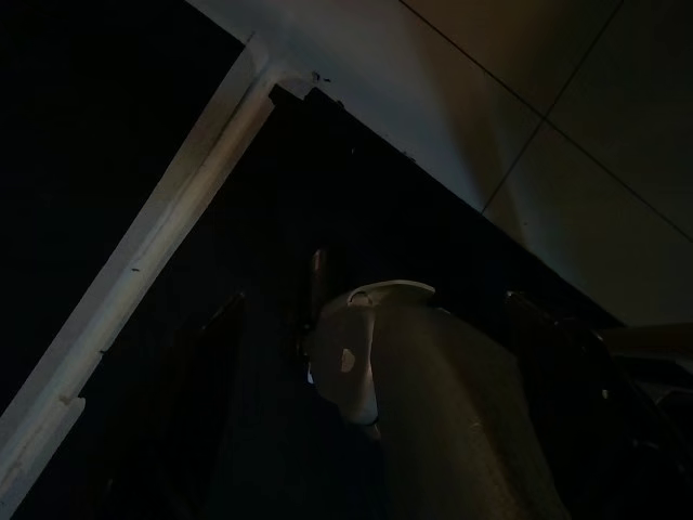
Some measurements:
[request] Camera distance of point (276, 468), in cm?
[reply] About 58.4cm
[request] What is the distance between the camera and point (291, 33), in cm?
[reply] About 54.0cm
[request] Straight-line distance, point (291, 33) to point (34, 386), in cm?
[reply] About 51.6cm
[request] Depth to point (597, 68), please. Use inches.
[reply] About 25.6in
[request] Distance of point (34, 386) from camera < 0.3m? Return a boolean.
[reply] False
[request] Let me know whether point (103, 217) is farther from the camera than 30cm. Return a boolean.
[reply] True
